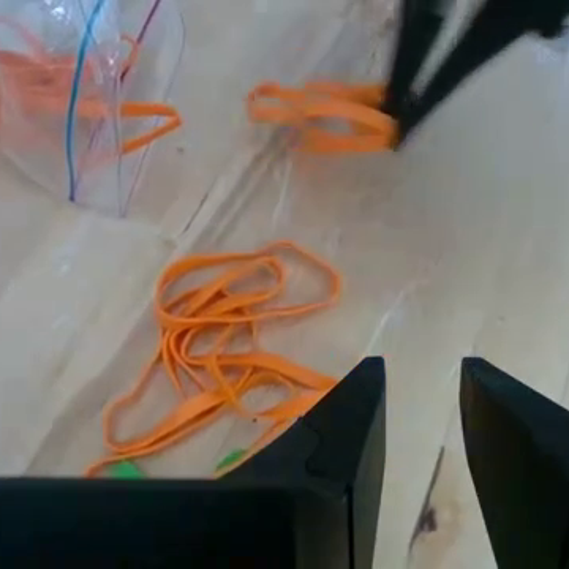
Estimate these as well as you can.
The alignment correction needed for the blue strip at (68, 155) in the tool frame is 13.5 centimetres to the left and 3.5 centimetres up.
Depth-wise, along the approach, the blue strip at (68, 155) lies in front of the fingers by 12.6 centimetres.
